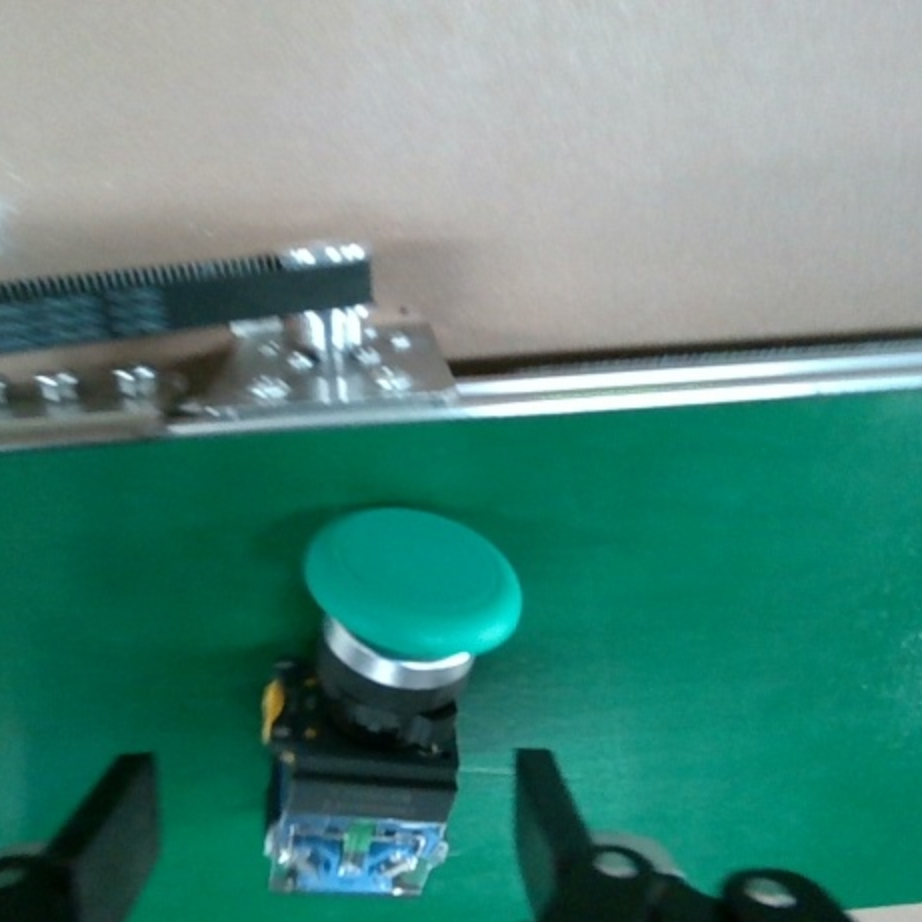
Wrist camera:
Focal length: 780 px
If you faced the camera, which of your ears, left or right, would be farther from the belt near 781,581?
right

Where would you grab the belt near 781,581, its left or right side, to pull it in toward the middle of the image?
left

